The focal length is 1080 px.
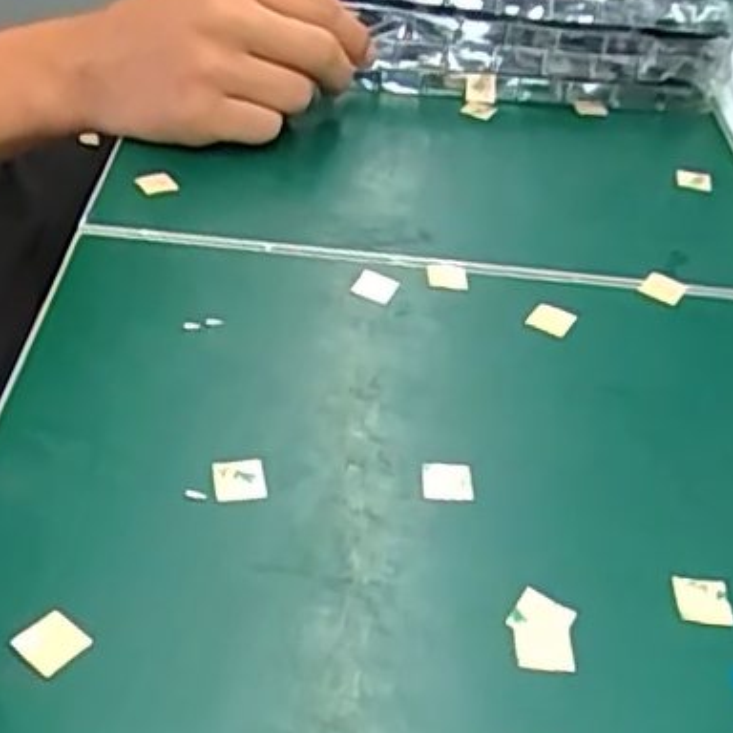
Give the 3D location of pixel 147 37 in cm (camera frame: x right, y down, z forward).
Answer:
(-9.7, -14.7, 47.1)

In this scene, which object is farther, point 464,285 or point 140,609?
point 464,285

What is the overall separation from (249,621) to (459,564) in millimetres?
65

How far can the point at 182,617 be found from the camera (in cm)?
29.5

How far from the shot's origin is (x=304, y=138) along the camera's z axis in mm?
512

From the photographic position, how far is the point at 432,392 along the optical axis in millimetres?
381

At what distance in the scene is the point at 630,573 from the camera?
0.323 metres

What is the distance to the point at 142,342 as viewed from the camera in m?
0.384

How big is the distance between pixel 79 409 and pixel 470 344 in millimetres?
145

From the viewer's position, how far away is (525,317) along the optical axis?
414 millimetres

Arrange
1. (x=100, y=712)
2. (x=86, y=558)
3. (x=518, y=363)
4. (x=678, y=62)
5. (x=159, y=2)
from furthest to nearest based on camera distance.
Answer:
(x=678, y=62), (x=159, y=2), (x=518, y=363), (x=86, y=558), (x=100, y=712)

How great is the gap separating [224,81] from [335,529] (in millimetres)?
233

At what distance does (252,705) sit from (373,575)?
5.4cm

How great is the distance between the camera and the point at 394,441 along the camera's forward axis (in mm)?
357

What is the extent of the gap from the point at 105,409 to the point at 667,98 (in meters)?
0.358

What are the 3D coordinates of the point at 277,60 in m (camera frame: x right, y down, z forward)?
(-0.040, -0.139, 0.481)

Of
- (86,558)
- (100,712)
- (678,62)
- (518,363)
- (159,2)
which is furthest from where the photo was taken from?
(678,62)

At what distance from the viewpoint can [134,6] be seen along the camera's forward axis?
0.473 meters

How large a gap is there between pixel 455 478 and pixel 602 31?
0.294 meters

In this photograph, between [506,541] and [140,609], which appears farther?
[506,541]

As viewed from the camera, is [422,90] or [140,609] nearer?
[140,609]

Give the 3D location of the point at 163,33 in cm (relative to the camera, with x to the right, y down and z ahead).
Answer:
(-9.0, -14.7, 46.6)

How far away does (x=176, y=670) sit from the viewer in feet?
0.930
